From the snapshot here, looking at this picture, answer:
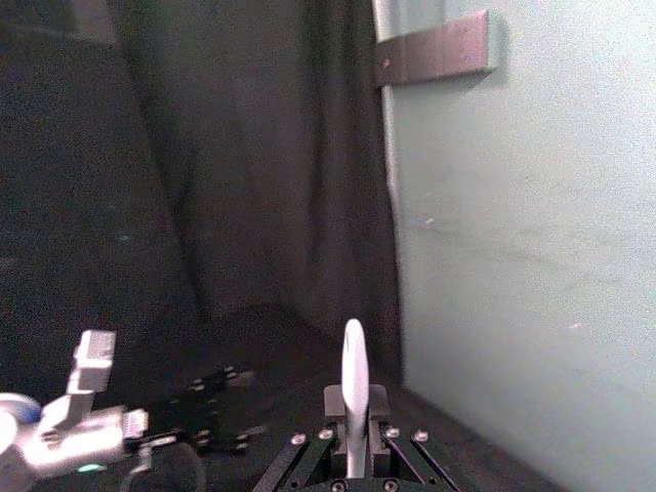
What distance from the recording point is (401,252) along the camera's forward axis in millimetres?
1005

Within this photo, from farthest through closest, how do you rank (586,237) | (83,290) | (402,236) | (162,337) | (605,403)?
1. (402,236)
2. (162,337)
3. (83,290)
4. (605,403)
5. (586,237)

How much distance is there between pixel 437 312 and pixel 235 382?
0.588m

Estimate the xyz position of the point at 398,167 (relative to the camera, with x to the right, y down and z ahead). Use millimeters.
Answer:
(165, -184, 938)

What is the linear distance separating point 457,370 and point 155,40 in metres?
0.944

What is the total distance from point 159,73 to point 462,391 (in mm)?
951

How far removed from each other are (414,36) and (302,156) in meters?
0.329

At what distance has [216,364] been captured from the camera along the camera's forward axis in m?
0.769

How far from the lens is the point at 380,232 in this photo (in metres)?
0.967

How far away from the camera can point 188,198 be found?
0.841m

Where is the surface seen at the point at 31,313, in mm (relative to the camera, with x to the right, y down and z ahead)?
(-557, 125, 753)

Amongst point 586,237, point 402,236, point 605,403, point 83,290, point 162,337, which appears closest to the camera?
point 586,237

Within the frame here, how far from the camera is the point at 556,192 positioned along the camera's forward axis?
2.202 feet

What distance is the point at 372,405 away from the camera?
14.6 centimetres

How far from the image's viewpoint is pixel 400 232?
0.989 metres

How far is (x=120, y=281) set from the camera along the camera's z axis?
82.1 centimetres

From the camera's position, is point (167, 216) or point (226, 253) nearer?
point (167, 216)

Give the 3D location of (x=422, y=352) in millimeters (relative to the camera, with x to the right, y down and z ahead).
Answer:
(246, 272, 1039)

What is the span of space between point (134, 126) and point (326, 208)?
436 millimetres

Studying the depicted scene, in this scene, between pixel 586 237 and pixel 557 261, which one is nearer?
pixel 586 237

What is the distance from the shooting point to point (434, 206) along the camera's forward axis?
34.91 inches

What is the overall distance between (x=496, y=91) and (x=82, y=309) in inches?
34.78

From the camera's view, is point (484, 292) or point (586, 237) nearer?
point (586, 237)
